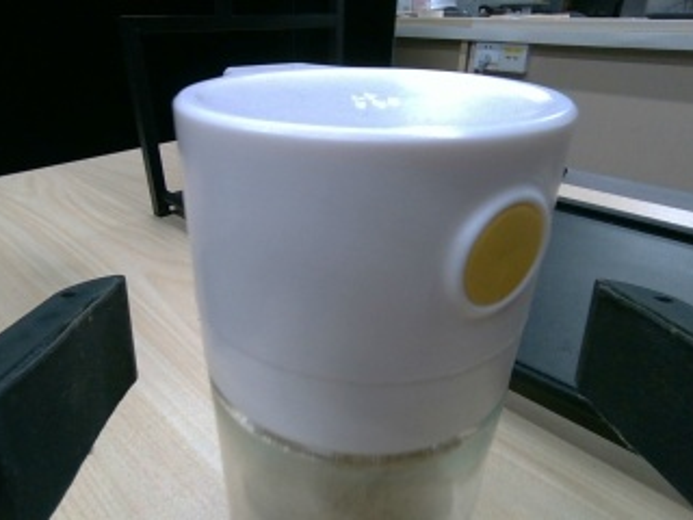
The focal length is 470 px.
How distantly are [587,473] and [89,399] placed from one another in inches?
6.47

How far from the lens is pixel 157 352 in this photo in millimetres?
213

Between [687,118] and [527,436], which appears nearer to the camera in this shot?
[527,436]

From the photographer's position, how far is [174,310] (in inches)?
9.56

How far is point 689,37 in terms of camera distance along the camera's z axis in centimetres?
123.8

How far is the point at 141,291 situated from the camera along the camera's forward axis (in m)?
0.26

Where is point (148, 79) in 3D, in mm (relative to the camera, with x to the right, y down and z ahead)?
(-135, -123, 309)

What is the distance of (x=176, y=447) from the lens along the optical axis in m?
0.17

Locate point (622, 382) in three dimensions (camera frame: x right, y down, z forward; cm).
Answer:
(4.8, 2.2, 8.7)

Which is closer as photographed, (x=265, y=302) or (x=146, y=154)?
(x=265, y=302)

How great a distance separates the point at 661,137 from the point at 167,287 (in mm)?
1502

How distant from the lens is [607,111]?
4.617 ft

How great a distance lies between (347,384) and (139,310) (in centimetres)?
20.3

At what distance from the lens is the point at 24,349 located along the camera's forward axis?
0.06 m

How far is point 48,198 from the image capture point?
0.38 meters

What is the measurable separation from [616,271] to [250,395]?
0.922 ft

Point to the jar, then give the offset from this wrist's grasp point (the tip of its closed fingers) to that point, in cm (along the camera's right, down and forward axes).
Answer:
(371,269), offset (0.3, -0.5, -5.1)

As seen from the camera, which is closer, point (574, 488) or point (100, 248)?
point (574, 488)
